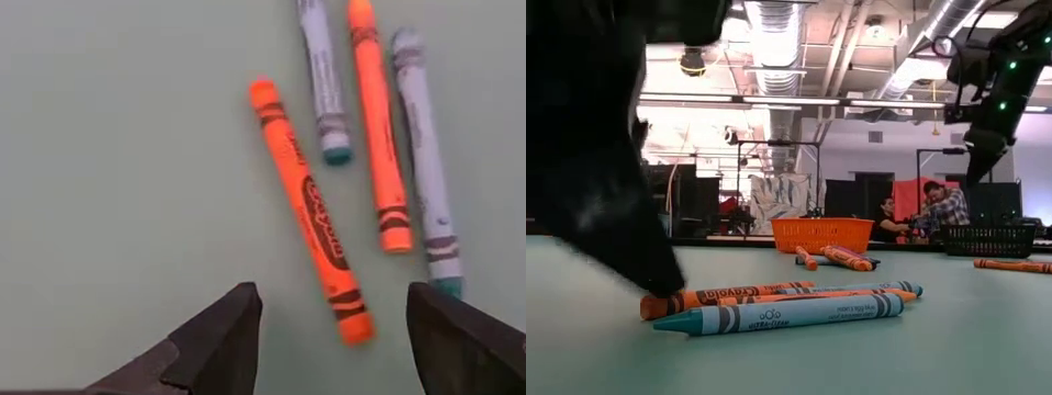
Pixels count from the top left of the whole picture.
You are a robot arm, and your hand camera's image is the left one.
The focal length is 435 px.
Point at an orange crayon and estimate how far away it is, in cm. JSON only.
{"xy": [310, 208], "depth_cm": 12.2}
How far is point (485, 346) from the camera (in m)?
0.071
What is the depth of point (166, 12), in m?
0.143
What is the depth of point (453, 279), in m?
0.117
